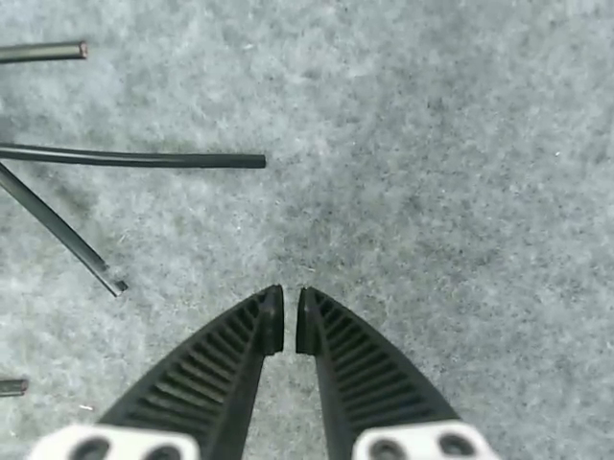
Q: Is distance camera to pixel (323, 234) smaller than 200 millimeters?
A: yep
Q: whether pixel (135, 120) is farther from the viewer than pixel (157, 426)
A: yep
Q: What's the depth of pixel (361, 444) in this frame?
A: Its depth is about 74 millimeters.
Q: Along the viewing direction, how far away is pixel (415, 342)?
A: Maybe 148 millimeters.
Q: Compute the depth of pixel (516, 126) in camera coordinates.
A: About 149 millimeters from the camera.
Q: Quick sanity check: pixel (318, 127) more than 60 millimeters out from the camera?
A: yep
